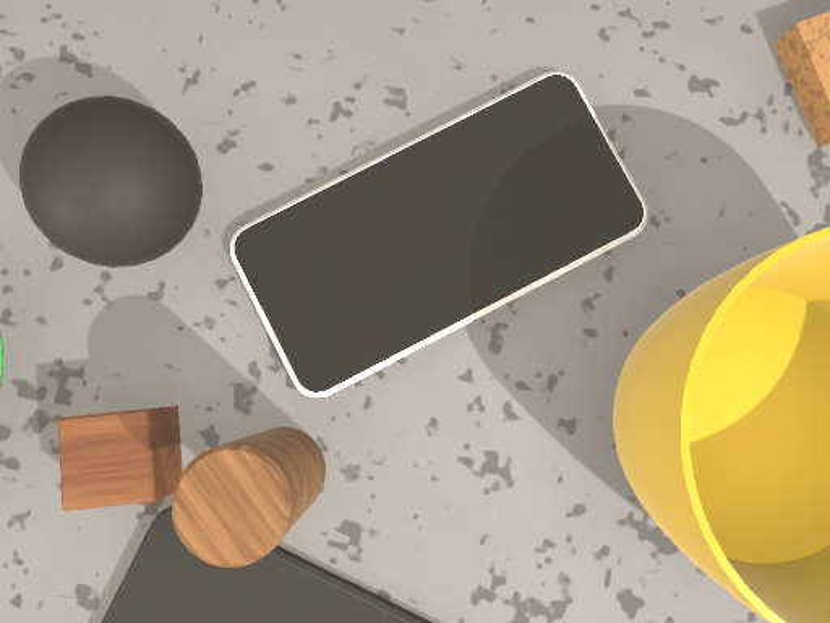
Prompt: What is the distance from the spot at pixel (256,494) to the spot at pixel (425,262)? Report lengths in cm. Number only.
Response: 10.8

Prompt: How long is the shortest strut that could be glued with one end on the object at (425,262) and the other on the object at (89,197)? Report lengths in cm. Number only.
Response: 1.5

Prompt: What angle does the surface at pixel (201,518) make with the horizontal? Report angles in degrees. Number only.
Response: 0

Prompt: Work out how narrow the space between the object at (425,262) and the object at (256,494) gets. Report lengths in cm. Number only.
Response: 1.3

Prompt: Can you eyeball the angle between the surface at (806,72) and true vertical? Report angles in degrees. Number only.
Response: 1

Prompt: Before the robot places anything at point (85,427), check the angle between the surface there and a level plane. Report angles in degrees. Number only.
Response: 0

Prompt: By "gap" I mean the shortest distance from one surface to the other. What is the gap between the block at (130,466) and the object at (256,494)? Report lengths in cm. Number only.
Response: 2.1

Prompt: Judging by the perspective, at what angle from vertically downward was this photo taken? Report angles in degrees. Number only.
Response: 6

